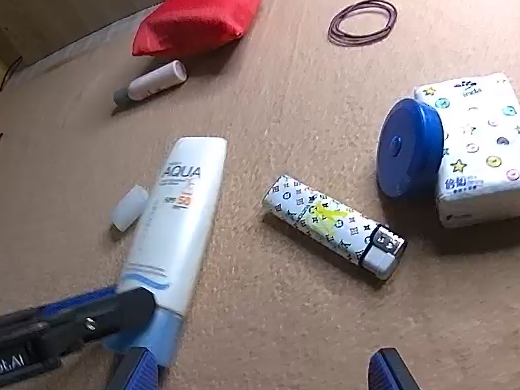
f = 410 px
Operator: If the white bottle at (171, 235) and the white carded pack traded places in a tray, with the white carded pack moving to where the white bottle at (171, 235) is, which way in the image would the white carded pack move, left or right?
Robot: Left.
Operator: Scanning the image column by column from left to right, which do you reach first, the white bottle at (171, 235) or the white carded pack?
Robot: The white bottle.
